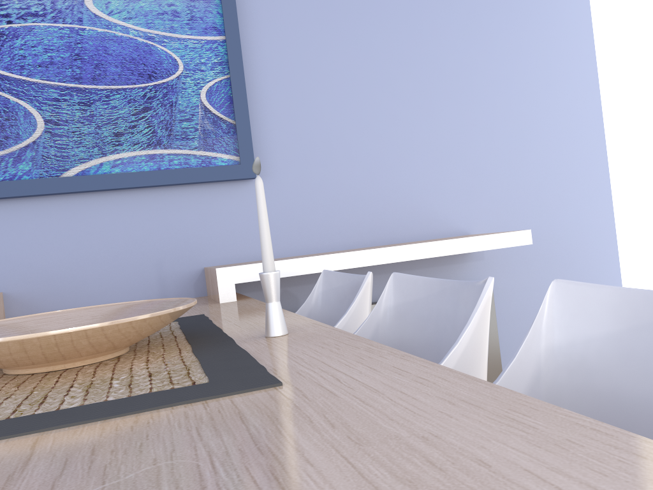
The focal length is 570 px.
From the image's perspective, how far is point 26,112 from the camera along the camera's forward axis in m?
2.15

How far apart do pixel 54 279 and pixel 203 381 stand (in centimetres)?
173

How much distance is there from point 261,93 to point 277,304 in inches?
63.9

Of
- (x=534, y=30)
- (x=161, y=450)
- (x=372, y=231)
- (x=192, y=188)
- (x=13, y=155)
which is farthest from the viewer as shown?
(x=534, y=30)

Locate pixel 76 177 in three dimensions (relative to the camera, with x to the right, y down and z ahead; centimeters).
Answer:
(-97, -26, 220)

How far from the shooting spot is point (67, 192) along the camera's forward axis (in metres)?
2.19

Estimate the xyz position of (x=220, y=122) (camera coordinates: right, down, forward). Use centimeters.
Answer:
(-44, -51, 237)

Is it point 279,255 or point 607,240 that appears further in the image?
point 607,240

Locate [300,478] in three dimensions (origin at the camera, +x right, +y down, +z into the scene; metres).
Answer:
(-0.02, 0.17, 0.41)

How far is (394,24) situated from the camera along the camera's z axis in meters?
2.69

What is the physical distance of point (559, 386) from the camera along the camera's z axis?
81 cm

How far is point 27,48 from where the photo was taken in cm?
216

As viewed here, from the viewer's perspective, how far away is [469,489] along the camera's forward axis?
1.19 ft

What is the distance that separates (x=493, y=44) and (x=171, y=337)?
7.69 feet

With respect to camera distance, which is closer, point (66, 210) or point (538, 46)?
point (66, 210)

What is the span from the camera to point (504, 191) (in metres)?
2.85

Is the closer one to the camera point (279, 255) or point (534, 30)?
point (279, 255)

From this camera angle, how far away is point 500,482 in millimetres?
366

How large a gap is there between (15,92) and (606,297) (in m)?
2.17

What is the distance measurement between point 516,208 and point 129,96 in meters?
1.89

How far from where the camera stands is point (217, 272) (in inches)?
77.1

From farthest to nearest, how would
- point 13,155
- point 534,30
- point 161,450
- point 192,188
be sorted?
point 534,30 → point 192,188 → point 13,155 → point 161,450

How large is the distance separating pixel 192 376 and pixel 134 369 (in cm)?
16
